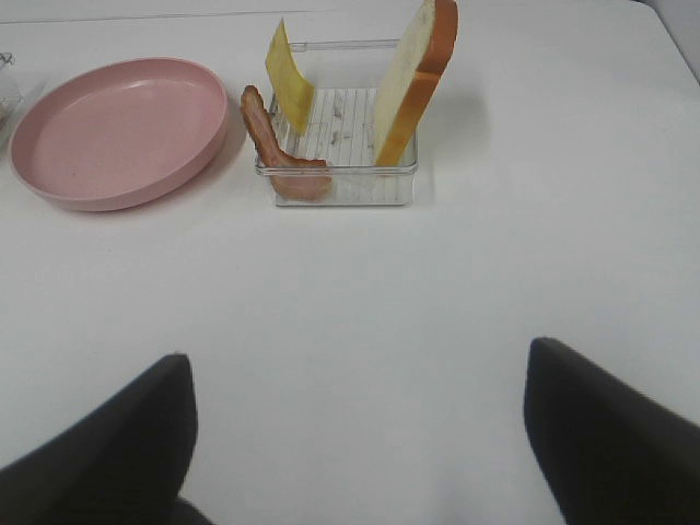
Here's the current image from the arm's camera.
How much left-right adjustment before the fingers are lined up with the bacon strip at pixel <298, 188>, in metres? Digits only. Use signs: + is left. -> 0.037
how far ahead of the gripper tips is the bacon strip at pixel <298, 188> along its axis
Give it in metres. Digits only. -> 0.346
